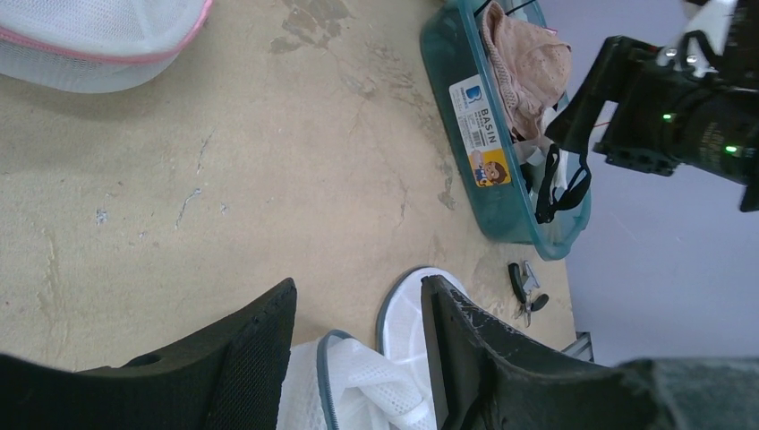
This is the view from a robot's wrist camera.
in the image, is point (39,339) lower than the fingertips yes
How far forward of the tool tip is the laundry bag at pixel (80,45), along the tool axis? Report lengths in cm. approx. 6.8cm
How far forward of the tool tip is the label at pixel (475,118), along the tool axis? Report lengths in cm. approx. 29.4cm
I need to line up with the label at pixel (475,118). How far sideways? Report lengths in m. right 0.110m
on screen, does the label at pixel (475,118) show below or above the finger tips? above
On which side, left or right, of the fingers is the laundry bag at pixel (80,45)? left
